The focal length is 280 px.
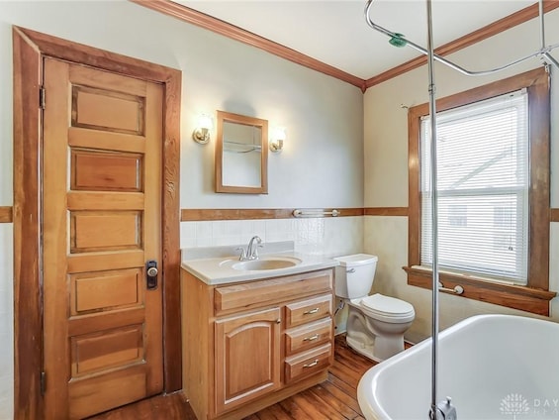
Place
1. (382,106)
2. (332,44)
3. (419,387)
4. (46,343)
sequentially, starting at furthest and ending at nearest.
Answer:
(382,106) → (332,44) → (46,343) → (419,387)

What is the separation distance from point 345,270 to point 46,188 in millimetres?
2067

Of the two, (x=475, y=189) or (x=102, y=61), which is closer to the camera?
(x=102, y=61)

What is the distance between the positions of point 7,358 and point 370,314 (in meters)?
2.20

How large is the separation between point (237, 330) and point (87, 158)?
1311 millimetres

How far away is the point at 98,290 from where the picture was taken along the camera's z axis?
1.74m

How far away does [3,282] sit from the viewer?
1496 mm

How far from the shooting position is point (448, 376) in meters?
1.50

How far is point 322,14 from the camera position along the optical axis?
6.26 ft

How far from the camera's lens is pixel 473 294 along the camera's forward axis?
2060mm

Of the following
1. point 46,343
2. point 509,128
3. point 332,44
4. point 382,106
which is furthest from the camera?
point 382,106

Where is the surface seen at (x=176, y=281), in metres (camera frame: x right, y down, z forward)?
(-0.68, 0.48, 1.92)

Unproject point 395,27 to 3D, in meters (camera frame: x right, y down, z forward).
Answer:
(0.84, -1.33, 2.03)

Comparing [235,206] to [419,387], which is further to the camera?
[235,206]

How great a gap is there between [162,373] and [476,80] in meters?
3.02

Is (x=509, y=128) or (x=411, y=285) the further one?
(x=411, y=285)

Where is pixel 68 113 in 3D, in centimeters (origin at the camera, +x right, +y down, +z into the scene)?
(-118, -54, 165)

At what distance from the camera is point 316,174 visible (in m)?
2.57

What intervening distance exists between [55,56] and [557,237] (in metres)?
3.12

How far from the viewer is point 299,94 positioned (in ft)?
8.08

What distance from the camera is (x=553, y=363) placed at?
1508 mm

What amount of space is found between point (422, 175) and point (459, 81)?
76 centimetres

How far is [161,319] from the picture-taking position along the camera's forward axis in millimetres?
1901
